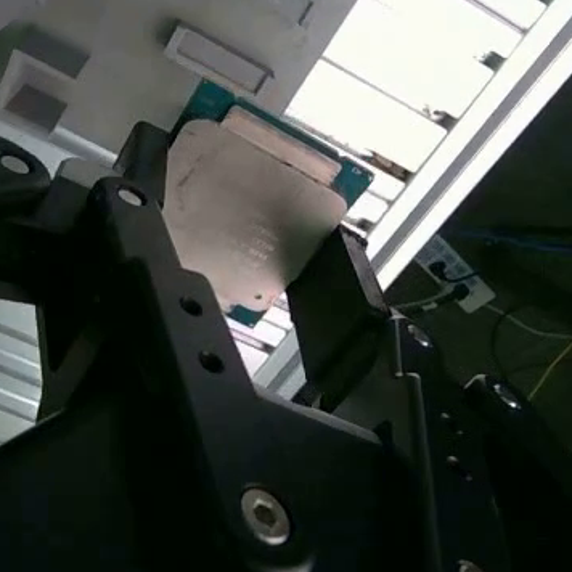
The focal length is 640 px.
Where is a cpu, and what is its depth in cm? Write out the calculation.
Location: (254, 209)
Opposite edges: (170, 146), (311, 258)
Apparent size = sqrt((311 - 170)^2 + (258 - 146)^2) = 180 px
Real size: about 4.4 cm
Depth = focal length * real size / apparent size = 640 * 4.4 / 180 = 15.6 cm
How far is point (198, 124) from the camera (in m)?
0.14
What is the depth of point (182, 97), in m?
0.35
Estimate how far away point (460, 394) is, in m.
0.11
